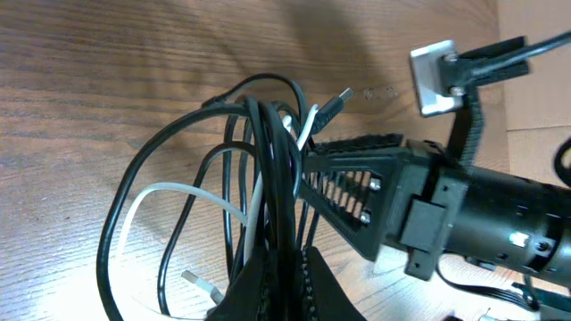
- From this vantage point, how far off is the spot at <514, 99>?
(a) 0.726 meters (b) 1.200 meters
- a
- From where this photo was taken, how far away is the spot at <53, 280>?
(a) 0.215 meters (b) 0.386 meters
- a
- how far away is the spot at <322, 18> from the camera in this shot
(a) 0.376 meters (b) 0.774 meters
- a
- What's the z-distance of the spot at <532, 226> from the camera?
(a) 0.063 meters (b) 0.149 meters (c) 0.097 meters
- b
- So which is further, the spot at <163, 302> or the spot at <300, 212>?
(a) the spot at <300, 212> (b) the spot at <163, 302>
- a
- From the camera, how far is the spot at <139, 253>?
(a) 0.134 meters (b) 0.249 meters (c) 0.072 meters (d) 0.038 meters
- b
